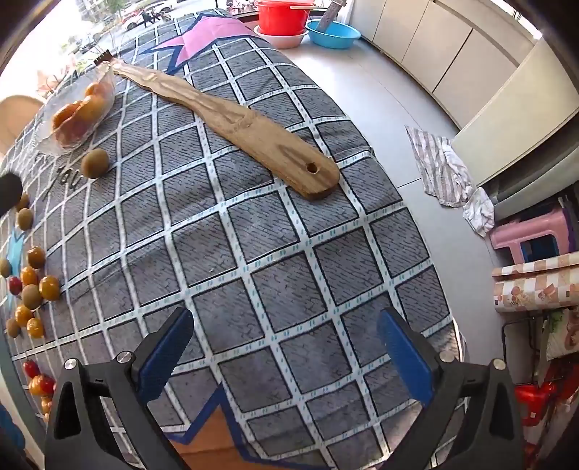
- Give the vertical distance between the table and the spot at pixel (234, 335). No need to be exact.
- 0 cm
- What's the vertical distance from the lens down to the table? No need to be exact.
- 11 cm
